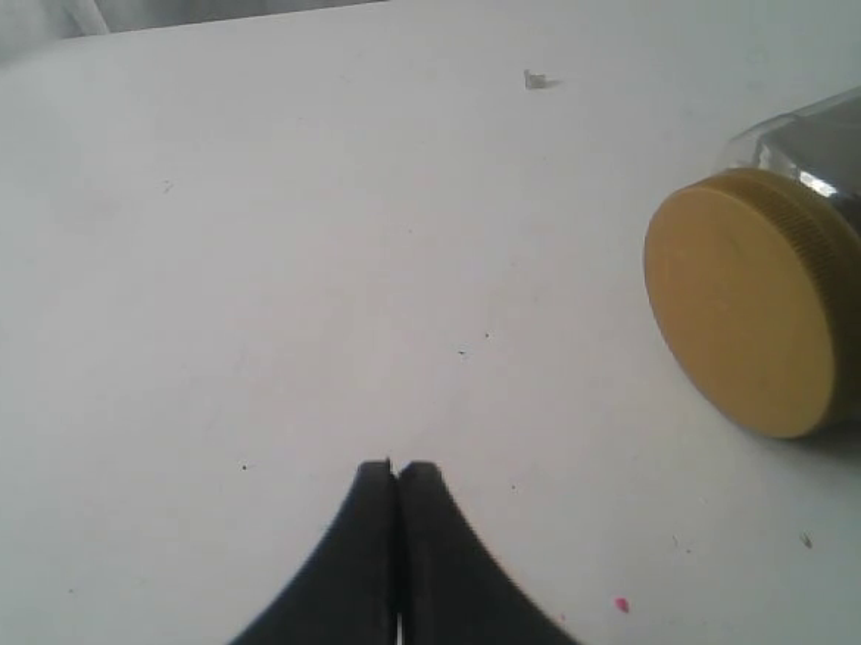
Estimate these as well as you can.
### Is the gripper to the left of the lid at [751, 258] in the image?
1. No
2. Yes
2

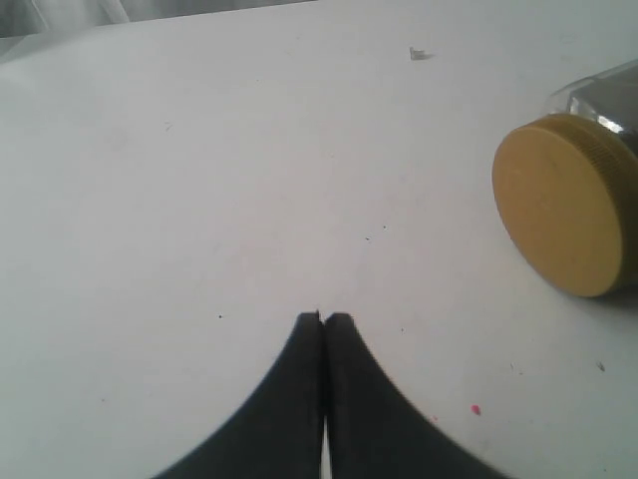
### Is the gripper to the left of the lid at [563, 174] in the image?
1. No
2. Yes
2

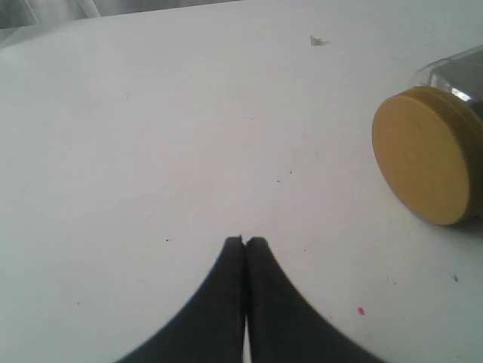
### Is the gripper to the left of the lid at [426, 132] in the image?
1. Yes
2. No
1

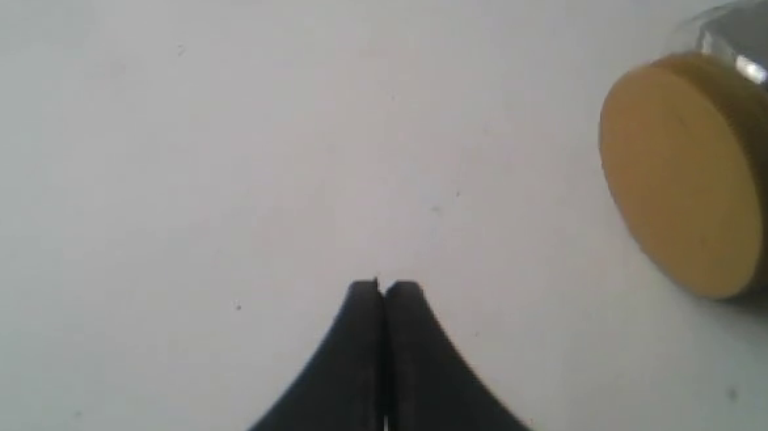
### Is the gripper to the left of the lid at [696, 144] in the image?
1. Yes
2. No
1

